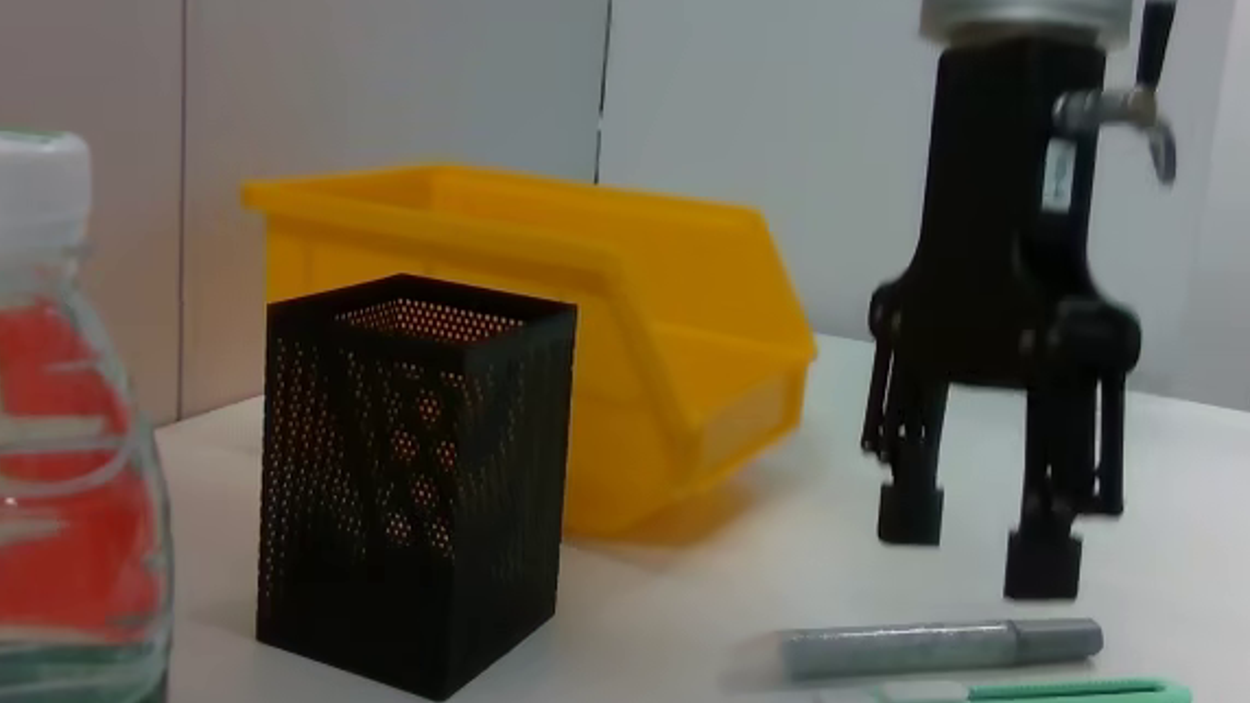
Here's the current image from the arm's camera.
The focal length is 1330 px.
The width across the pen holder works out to 10 cm.
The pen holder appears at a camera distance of 39 cm.
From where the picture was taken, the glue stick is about 44 cm away.
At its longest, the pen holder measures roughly 13 cm.
